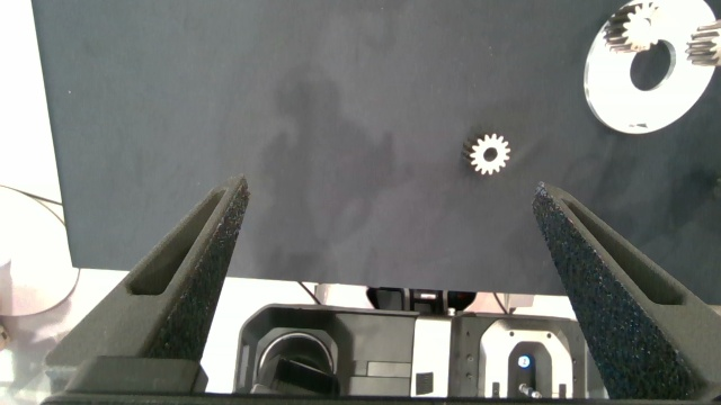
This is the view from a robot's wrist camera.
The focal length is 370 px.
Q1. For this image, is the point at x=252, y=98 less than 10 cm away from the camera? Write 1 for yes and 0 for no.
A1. 0

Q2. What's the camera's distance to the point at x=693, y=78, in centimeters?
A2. 38.1

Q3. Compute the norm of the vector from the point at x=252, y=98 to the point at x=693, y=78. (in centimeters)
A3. 45.6

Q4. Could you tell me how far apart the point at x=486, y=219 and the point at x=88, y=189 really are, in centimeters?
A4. 42.5

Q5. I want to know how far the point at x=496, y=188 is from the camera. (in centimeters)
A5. 40.9

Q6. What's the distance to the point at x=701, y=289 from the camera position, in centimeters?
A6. 48.2

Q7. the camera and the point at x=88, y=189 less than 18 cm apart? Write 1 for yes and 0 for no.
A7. 0

